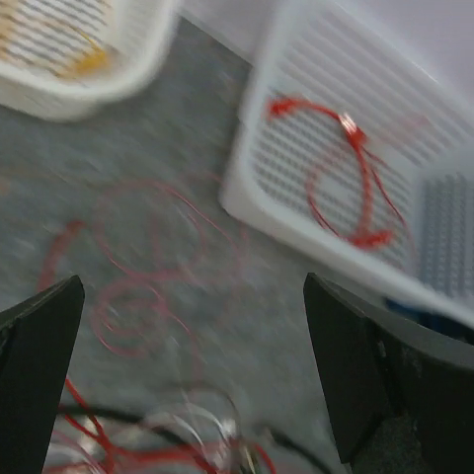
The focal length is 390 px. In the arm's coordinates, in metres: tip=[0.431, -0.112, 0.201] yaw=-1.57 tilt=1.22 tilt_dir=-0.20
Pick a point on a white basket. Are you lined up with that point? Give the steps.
White basket: at (328, 54)
Where the gripper would land, going straight down: (85, 321)
Gap right in the image ≈ 0.229 m
Gap up in the image ≈ 0.295 m
Image right, in the arm's axes = (cos(yaw), sin(yaw)) = (cos(-1.57), sin(-1.57)) = (0.001, -1.000)
Image up, in the arm's axes = (-sin(yaw), cos(yaw)) = (1.000, 0.001)
Move = gap right × image right + gap up × image up = 0.229 × (0.001, -1.000) + 0.295 × (1.000, 0.001) = (0.295, -0.229) m
New position = tip + move = (0.431, -0.112) + (0.295, -0.229) = (0.726, -0.341) m
Distance to move = √(0.295² + (-0.229)²) = 0.373 m
Lined up (within 0.02 m)? 0.373 ≥ 0.02, so no
